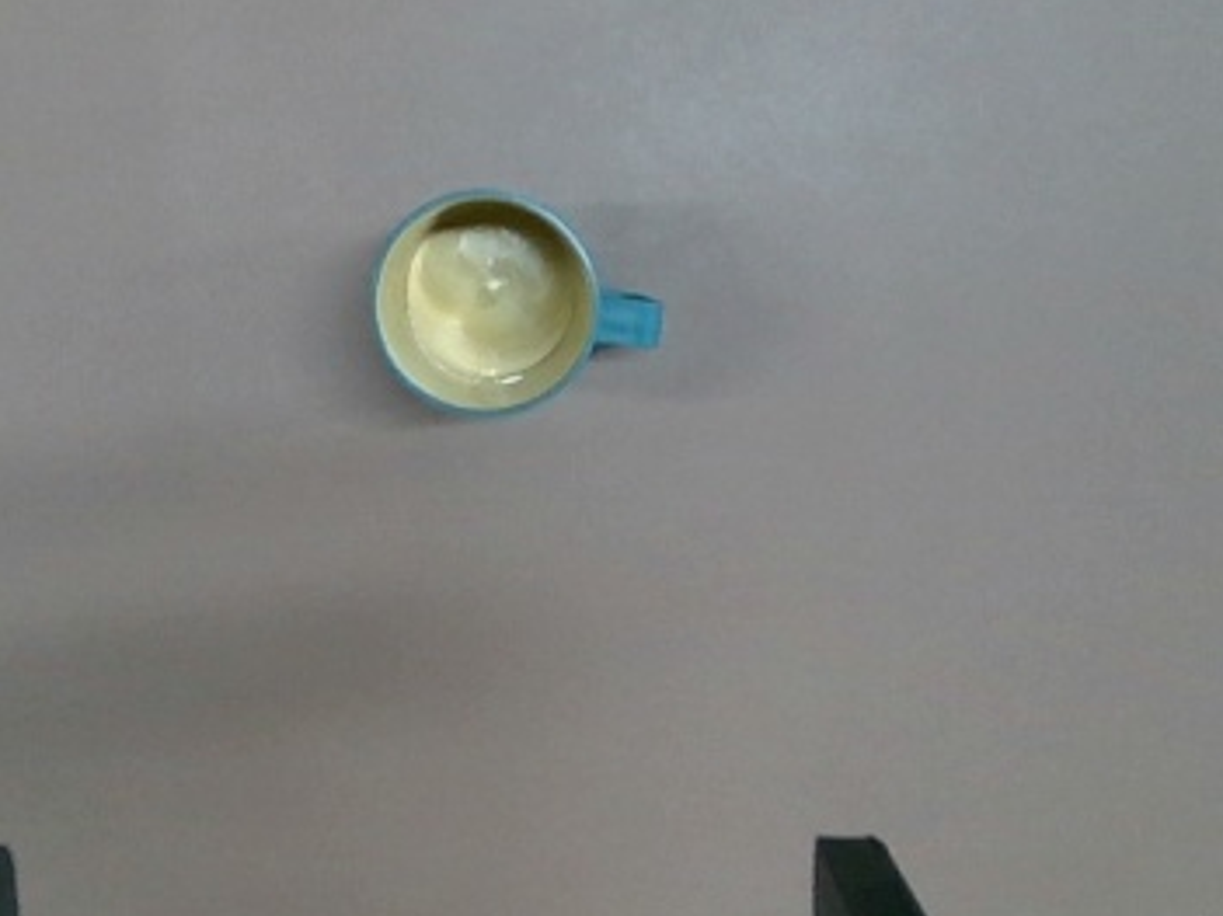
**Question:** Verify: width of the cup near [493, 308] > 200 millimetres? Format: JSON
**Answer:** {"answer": false}

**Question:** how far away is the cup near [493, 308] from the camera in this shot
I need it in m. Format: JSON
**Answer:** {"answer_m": 0.57}

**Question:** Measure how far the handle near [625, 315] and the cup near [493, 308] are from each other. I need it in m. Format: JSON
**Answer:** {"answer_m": 0.06}

